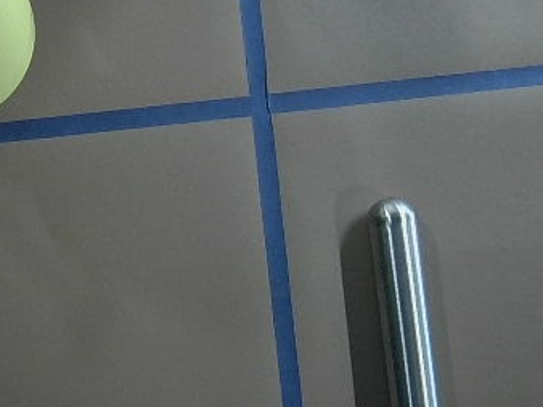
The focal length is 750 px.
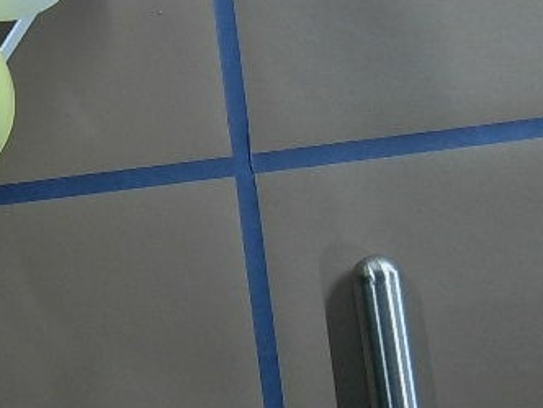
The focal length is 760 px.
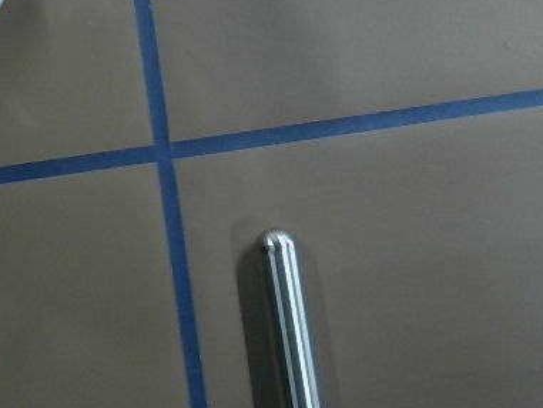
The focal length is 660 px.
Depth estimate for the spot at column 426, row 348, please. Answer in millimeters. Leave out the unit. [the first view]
359
